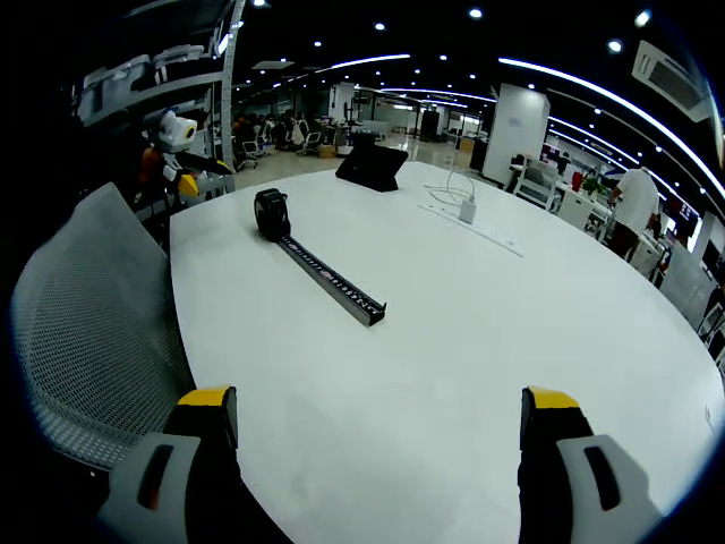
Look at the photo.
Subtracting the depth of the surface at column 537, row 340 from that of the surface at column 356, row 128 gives 4582 mm.
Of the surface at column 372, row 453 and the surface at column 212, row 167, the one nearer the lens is the surface at column 372, row 453.
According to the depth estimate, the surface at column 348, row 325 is 279 mm from the camera.
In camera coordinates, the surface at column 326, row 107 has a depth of 5245 mm.
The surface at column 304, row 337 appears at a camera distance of 259 mm.
